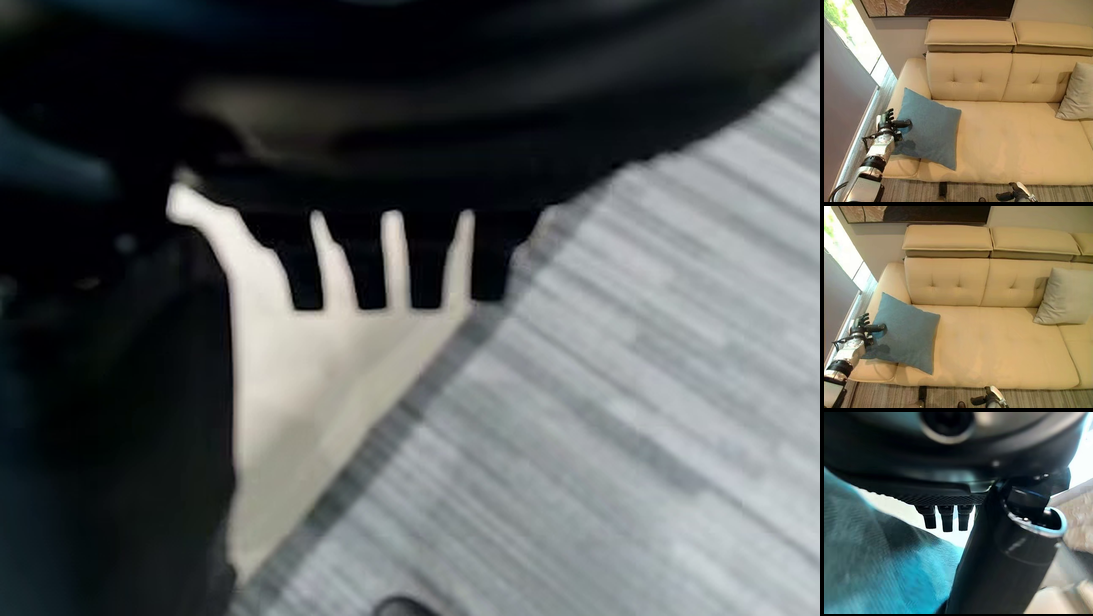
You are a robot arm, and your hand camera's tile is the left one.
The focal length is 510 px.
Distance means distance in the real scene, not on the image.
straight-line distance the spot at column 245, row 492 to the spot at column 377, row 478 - 0.294 m
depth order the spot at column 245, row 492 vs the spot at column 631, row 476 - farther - the spot at column 631, row 476
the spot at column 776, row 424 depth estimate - 0.624 m
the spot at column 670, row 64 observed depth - 0.052 m
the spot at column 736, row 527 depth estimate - 0.581 m
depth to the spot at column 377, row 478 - 0.610 m
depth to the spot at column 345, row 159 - 0.062 m
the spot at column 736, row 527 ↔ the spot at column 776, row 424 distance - 0.142 m
